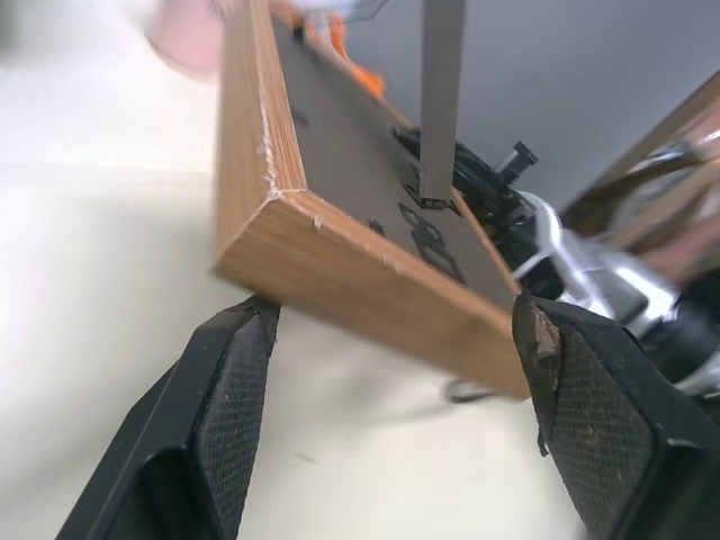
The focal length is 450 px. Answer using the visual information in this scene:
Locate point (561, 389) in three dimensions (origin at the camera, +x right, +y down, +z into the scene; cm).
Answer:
(3.7, 2.1, 8.0)

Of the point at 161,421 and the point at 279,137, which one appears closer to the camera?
the point at 161,421

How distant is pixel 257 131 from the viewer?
9.3 cm

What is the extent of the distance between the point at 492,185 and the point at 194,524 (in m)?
0.213

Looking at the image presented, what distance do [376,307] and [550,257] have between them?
155mm

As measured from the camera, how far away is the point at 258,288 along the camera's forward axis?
0.090 metres

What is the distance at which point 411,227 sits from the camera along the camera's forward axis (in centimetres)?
12.2

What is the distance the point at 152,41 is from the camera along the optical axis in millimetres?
460

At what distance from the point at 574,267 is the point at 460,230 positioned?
0.082 meters

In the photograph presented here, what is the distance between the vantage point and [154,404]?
2.55 inches

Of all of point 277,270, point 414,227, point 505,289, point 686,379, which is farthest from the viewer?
point 686,379

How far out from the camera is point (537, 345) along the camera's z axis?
91mm

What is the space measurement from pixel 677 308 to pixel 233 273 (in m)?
0.235

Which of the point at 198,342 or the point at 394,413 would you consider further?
the point at 394,413

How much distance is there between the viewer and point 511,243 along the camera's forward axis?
0.774ft

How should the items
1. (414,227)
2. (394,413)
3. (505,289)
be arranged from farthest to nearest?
(394,413), (505,289), (414,227)

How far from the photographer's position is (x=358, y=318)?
10.1 cm

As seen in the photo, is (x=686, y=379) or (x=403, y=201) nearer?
(x=403, y=201)

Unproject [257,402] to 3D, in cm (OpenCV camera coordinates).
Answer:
(-2.0, 2.6, 8.8)

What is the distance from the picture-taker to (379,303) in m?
0.099

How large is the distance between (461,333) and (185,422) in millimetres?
73

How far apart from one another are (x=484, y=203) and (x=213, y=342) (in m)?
0.194

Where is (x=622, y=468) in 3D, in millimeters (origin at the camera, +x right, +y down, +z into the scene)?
(38, 28, 63)
